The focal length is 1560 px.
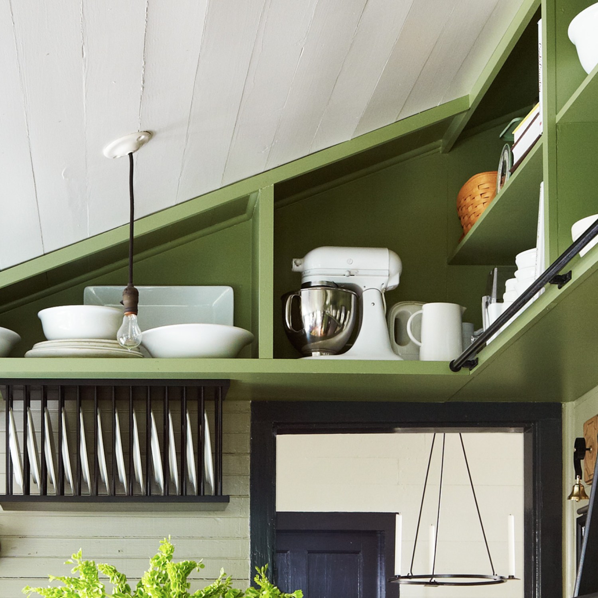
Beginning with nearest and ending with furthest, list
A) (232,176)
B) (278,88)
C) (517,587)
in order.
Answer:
(278,88), (232,176), (517,587)

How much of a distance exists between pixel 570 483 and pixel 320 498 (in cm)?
415

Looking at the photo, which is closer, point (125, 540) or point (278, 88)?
point (278, 88)

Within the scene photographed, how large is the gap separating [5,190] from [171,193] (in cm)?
66

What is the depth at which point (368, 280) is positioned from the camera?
4.35 metres

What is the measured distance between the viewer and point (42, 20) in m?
2.57

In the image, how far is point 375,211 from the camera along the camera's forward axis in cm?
475

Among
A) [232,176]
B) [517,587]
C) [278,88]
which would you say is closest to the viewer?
[278,88]

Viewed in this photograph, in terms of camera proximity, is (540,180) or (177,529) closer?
(540,180)

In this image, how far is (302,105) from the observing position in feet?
12.1

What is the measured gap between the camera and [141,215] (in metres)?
4.24

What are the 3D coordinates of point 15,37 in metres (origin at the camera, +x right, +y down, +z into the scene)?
(-0.47, -0.44, 2.61)

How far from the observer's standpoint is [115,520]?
441 centimetres

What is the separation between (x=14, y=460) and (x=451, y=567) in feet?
15.3

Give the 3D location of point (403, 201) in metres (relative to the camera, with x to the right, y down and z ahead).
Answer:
(0.32, -0.30, 4.77)

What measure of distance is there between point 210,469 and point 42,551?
528 mm

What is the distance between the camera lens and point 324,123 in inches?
157

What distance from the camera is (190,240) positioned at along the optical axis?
4656 millimetres

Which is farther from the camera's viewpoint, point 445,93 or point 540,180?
point 445,93

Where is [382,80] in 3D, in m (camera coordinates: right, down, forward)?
(0.20, -0.53, 3.77)

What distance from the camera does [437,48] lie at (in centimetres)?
372

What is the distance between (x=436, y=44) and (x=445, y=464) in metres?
5.26

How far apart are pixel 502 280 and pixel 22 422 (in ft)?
4.80
